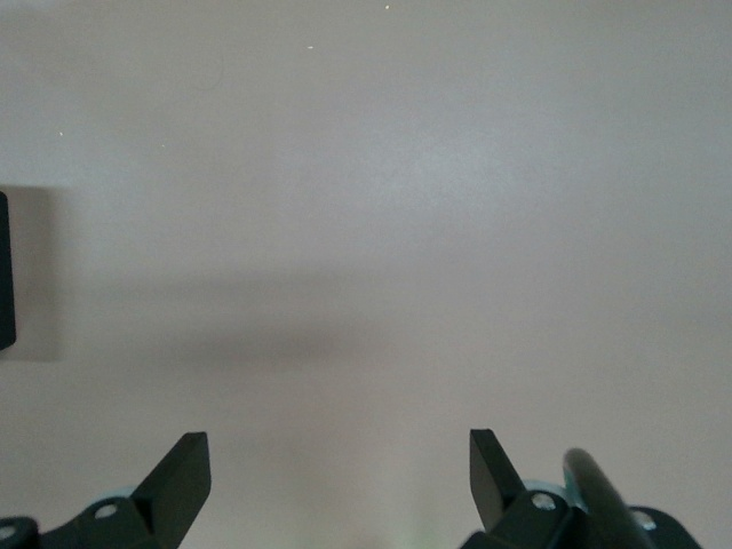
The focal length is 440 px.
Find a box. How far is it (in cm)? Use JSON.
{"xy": [6, 268], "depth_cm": 61.4}
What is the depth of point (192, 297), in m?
0.634
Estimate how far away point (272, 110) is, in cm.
59.7
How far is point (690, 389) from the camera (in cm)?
65.2
